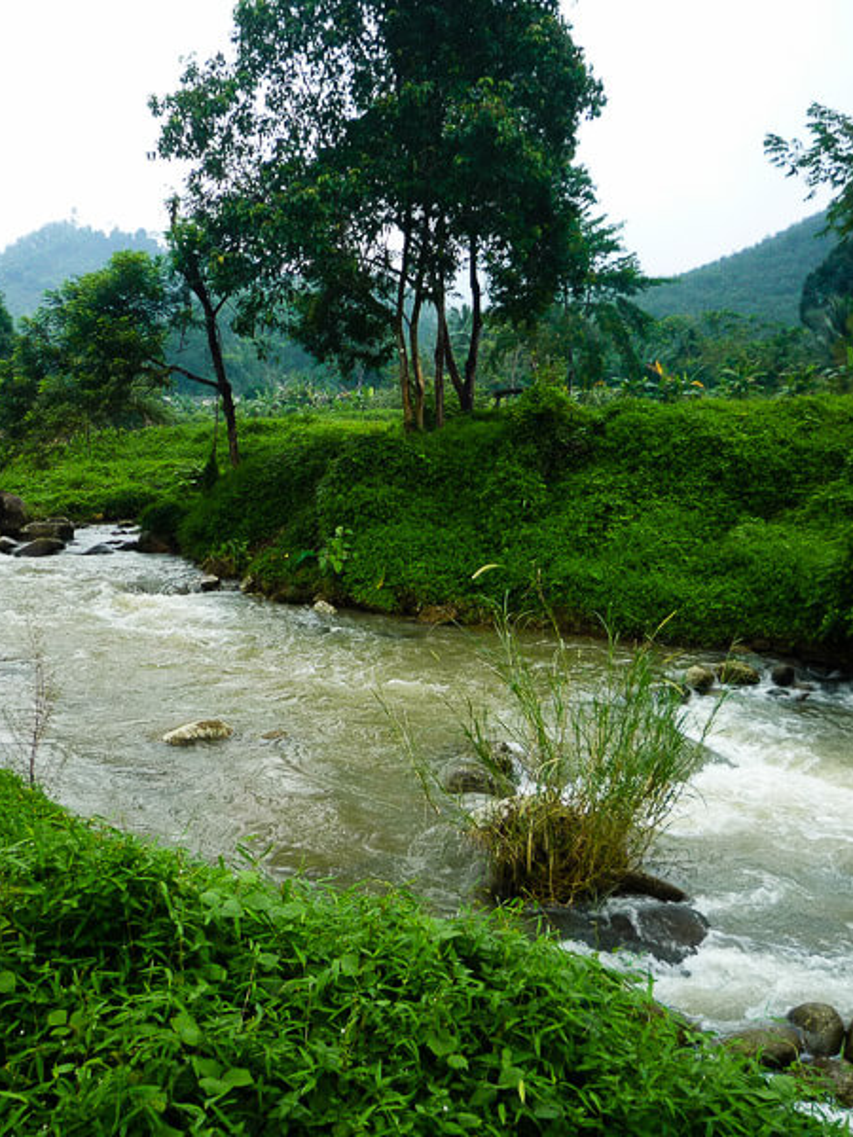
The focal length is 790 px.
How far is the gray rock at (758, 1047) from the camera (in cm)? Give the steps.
Edges: (727, 1039), (800, 1054)
True span: about 29.4 cm
Span in the image = sqrt((800 - 727)^2 + (1054 - 1039)^2) = 75 px
Distance from the camera = focal length * true span / span in the image = 790 * 29.4 / 75 = 309.7 cm
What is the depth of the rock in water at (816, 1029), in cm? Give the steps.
Edges: (787, 1021), (843, 1021)
True span: about 23.6 cm
Span in the image = 843 - 787 = 56 px
Distance from the camera = focal length * true span / span in the image = 790 * 23.6 / 56 = 332.9 cm
